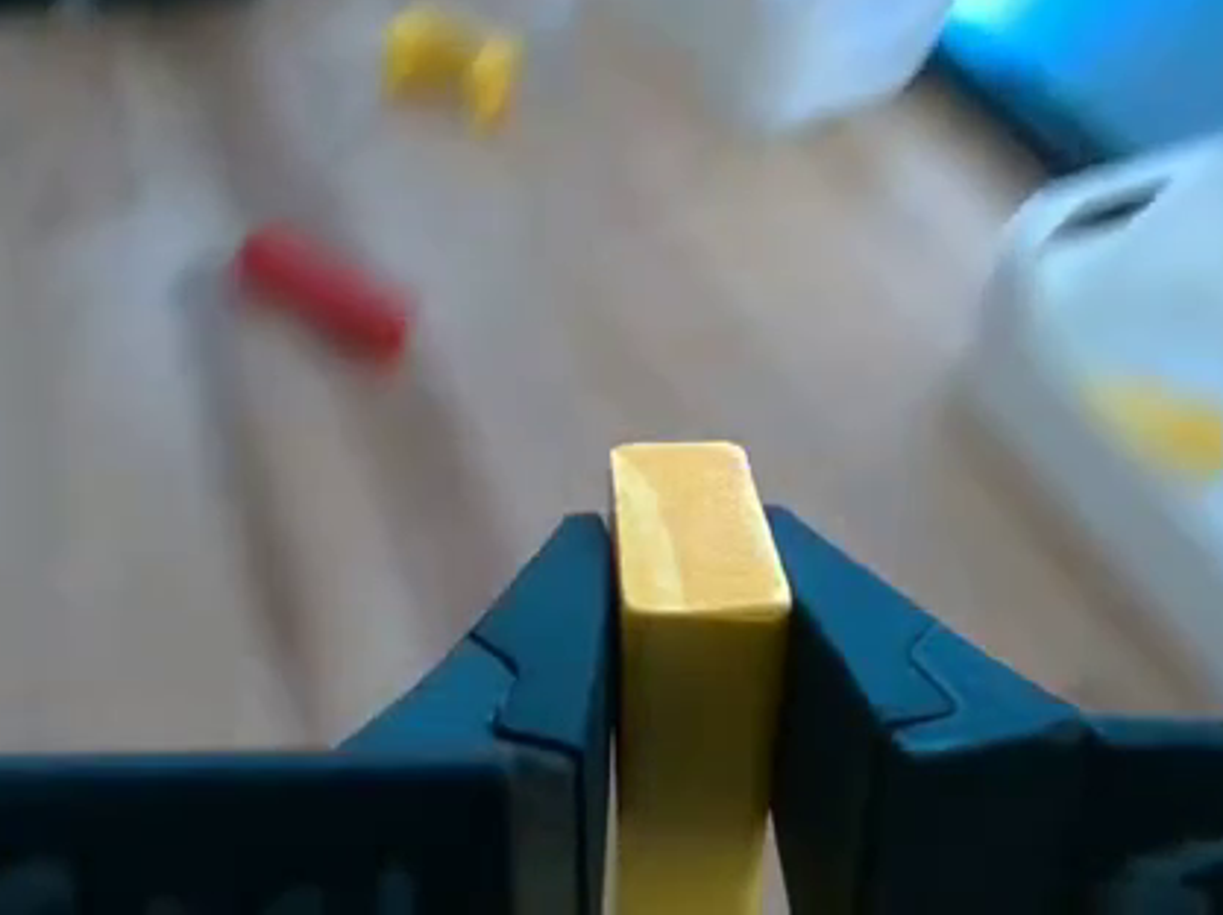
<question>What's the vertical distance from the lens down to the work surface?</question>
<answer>Approx. 29.4 cm</answer>
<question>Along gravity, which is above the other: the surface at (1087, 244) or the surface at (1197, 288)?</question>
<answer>The surface at (1087, 244)</answer>
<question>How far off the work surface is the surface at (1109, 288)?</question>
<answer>Approx. 2.3 cm</answer>
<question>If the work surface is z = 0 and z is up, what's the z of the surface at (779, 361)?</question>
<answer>Approx. 0.0 cm</answer>
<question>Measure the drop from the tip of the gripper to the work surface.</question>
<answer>Approx. 19.8 cm</answer>
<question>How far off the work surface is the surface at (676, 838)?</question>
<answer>Approx. 19.9 cm</answer>
